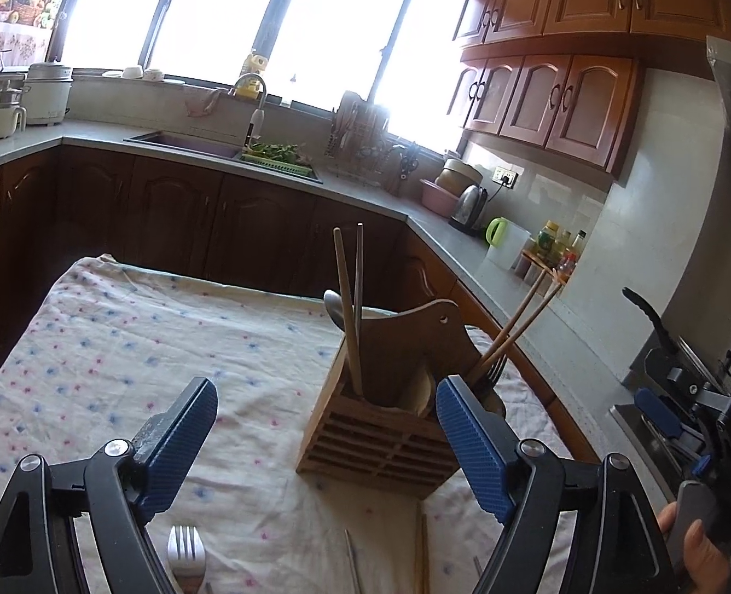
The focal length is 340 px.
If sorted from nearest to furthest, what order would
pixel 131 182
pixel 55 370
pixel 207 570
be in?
pixel 207 570, pixel 55 370, pixel 131 182

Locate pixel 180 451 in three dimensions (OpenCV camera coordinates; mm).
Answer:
(-50, 44, 77)

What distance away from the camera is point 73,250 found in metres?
0.998

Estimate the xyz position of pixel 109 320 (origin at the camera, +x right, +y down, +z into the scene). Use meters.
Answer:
(-0.309, 0.031, 0.325)

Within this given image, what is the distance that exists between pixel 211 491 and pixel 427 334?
22.8 cm

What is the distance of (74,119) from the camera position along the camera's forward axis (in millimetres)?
1066

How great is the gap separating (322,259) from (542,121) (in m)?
1.010

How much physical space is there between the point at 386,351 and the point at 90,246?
1356 mm

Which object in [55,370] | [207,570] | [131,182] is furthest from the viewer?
[131,182]

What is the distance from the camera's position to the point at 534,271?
1.068 metres

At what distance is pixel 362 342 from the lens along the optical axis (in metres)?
0.284

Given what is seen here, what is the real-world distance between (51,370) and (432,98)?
2.095m

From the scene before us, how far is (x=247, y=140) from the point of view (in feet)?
4.427

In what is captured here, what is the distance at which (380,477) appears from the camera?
0.284m

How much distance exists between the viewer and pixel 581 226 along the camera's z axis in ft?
3.594

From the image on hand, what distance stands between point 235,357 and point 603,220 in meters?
1.009

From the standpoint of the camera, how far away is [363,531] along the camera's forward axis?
0.251 metres

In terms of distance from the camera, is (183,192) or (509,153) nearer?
(183,192)

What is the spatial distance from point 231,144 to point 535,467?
5.652 ft

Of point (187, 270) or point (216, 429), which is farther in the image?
point (187, 270)

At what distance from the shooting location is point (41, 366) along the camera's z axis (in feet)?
0.728

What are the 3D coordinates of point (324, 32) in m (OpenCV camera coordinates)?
(-0.171, -1.442, 1.419)

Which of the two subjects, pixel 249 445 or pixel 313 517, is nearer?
pixel 313 517
